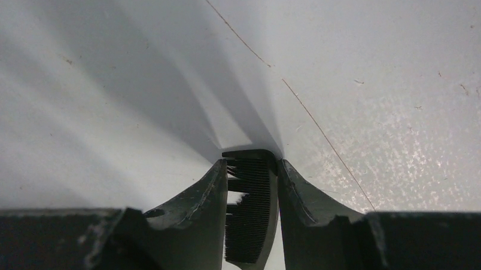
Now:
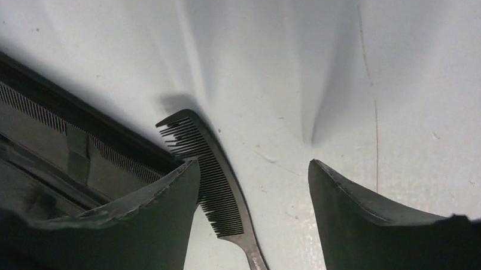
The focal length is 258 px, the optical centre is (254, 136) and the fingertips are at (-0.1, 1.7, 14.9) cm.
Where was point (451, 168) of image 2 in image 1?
[392, 103]
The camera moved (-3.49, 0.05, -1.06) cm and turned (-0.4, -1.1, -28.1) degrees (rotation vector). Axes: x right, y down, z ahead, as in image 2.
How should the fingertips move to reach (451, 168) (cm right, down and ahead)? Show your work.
Match in image 1: (392, 103)
Lens distortion: small
With the camera's turn undone = (392, 103) rotated by (0.4, 1.1, 28.1) degrees = (398, 172)
Parallax in x = 398 − 451 = -53 px
Pixels from centre = 398 − 254 = 144 px
Depth = (focal length × move right − pixels from centre × move ahead) ÷ parallax = (258 × (-3.49) − 144 × (-1.06)) ÷ (-53) = (-900.42 − (-152.64)) ÷ (-53) = -747.78 ÷ (-53) = 14.1 cm
Right of the camera = (x − centre x) × depth ÷ focal length = (451 − 254) × 14.1 ÷ 258 = 10.8 cm
Down from the camera = (y − centre y) × depth ÷ focal length = (168 − 136) × 14.1 ÷ 258 = 1.7 cm
Offset = (right, down, depth) − fingertips = (10.8, 1.7, 14.1) − (-0.1, 1.7, 14.9) = (10.9, 0.0, -0.8) cm
Between the fingers? no
